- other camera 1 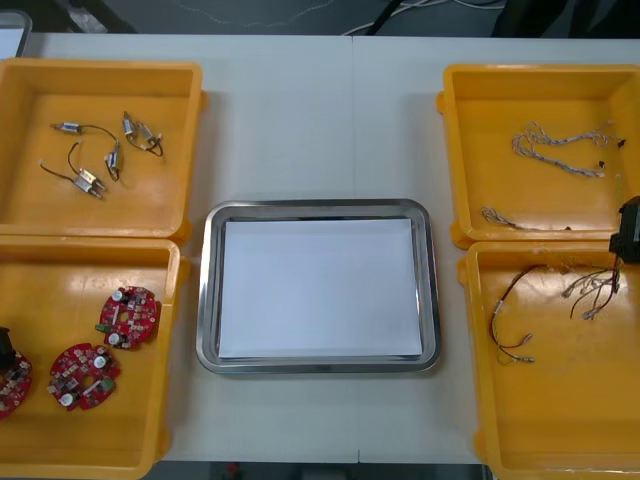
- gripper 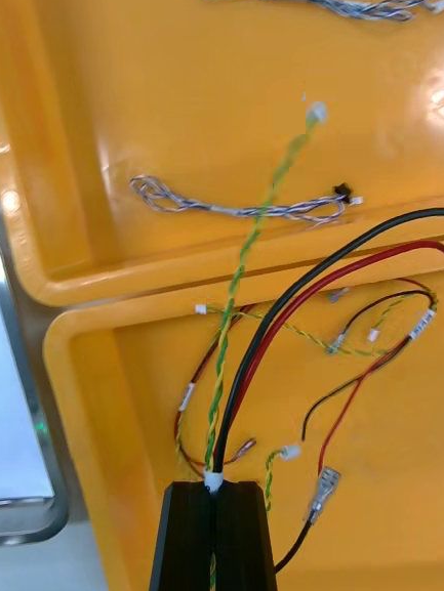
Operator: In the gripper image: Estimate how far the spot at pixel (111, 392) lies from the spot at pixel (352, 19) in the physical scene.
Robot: about 29.0 cm
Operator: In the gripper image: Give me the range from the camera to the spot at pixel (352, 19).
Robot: about 25.2 cm
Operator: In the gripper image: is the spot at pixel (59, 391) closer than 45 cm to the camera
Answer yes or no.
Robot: yes
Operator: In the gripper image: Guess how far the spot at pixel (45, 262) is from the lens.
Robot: about 23.5 cm
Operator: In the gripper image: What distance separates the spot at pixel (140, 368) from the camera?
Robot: about 30.4 cm
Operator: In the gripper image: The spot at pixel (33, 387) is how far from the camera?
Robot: about 28.3 cm
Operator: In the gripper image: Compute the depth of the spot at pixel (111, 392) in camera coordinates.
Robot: about 28.2 cm
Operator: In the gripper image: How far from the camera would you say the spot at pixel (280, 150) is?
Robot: about 27.0 cm
